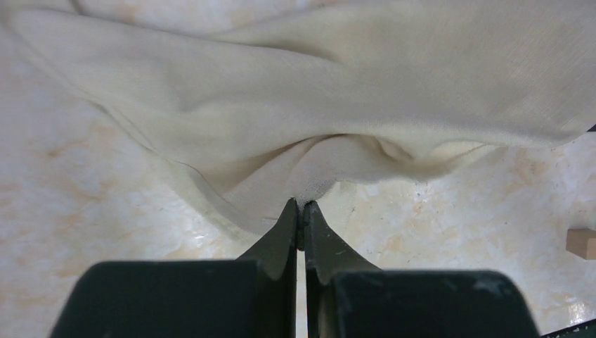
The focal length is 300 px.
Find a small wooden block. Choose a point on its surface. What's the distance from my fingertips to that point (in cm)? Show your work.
Where the fingertips would meet: pixel (303, 208), depth: about 14.9 cm
Small wooden block: pixel (580, 236), depth: about 33.0 cm
Forward = object depth - fingertip depth = 33.0 - 14.9 = 18.1 cm
Right of the fingertips: about 30.5 cm
Down from the fingertips: about 5.4 cm
Distance = sqrt(forward^2 + right^2 + down^2) = sqrt(18.1^2 + 30.5^2 + 5.4^2) = 35.9 cm
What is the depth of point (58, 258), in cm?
32.8
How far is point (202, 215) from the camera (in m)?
0.325
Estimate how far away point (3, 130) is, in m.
0.303
